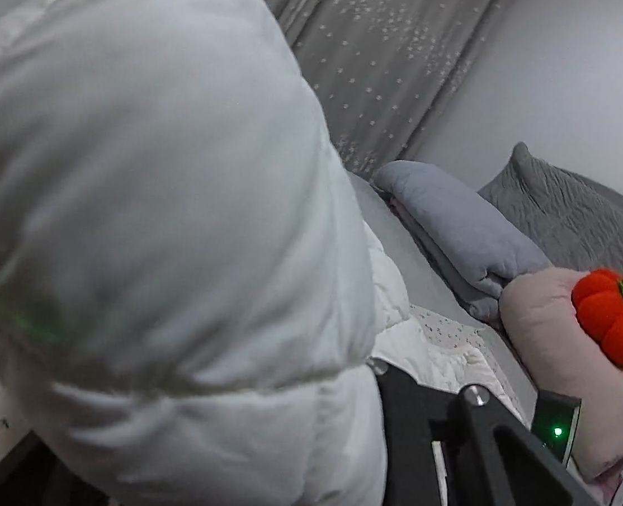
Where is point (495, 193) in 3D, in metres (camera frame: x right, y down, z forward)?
(0.990, -0.290, 1.638)

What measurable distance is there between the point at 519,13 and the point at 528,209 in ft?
5.567

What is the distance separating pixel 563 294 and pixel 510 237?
23.6 centimetres

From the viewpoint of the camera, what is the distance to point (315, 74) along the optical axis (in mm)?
1996

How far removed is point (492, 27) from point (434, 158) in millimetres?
1209

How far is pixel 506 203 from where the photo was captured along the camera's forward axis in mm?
1544

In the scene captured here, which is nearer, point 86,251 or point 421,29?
point 86,251

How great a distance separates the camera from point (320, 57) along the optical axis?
6.368ft

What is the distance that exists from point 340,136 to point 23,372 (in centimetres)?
237.5

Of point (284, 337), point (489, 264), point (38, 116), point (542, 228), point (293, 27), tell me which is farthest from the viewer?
point (293, 27)

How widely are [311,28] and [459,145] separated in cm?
125.1

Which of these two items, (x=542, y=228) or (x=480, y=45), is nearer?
(x=542, y=228)

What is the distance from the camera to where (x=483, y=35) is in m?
2.005

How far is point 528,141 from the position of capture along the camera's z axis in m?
1.616

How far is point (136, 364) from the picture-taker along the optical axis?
4.8 cm

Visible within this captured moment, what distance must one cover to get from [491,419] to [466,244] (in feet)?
2.861

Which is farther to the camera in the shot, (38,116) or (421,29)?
(421,29)

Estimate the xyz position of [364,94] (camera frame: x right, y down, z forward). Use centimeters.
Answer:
(37.4, -105.7, 213.5)

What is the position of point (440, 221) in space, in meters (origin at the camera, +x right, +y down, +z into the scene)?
(0.389, -0.087, 0.986)

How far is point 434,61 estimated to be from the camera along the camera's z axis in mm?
2085

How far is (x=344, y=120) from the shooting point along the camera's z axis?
2.208 meters

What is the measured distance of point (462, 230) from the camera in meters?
0.897

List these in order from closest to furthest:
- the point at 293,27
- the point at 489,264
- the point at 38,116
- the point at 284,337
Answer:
the point at 38,116 → the point at 284,337 → the point at 489,264 → the point at 293,27
